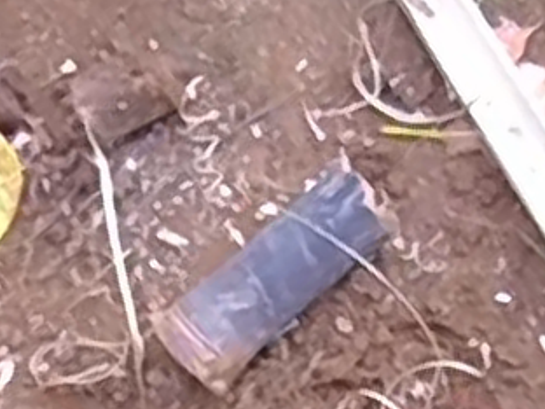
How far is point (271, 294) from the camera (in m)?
0.634
